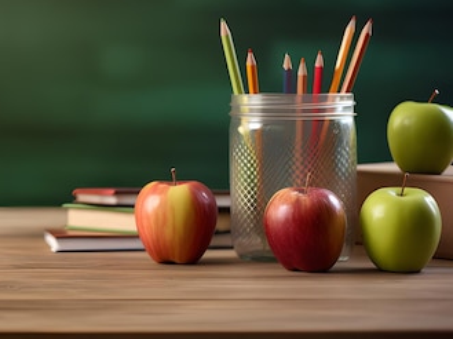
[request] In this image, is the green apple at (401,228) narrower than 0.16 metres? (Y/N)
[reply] Y
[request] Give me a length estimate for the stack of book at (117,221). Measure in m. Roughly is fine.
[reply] 0.2 metres
